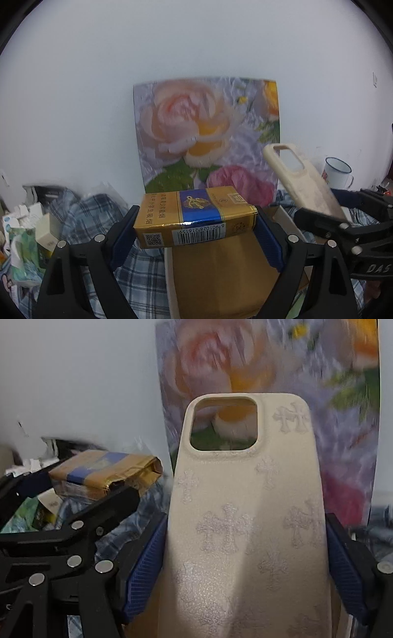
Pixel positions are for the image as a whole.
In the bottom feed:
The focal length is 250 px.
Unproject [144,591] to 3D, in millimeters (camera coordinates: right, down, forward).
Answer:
(-20, 41, 85)

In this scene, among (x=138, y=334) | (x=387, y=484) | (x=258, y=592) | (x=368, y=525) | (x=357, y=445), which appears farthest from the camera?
(x=138, y=334)

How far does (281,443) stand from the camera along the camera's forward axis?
0.117 metres

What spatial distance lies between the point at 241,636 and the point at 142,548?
0.167 ft

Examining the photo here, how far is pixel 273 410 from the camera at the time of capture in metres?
0.127

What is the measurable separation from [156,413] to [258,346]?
0.220 metres

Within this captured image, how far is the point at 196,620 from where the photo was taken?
0.295 feet

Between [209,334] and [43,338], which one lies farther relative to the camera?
[43,338]

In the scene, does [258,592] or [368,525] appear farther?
[368,525]

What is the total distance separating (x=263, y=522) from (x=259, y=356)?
21.2 cm

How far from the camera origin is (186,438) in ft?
0.427

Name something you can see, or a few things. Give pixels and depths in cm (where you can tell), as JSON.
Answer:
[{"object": "cream phone case", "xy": [247, 529], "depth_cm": 10.3}, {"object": "pack", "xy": [107, 474]}]

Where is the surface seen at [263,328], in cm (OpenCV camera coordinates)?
(6.7, -16.1, 23.0)

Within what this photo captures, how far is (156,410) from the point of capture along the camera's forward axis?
1.350ft

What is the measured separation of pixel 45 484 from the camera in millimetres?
190

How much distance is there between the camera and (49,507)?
424mm

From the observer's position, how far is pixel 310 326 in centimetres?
20.0

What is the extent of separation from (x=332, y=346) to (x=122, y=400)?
36.8 centimetres
